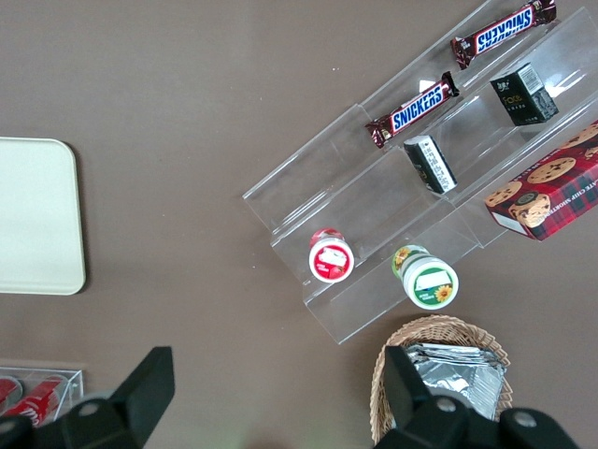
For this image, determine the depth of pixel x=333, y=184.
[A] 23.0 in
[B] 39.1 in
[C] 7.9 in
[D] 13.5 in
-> A
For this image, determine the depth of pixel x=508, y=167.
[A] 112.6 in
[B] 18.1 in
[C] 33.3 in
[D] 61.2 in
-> B
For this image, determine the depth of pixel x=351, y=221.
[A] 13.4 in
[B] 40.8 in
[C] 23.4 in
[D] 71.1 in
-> C
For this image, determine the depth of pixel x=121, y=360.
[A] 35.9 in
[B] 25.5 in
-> B
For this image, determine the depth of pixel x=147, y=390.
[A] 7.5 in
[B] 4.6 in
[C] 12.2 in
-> B
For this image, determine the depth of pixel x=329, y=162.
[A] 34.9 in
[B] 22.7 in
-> B
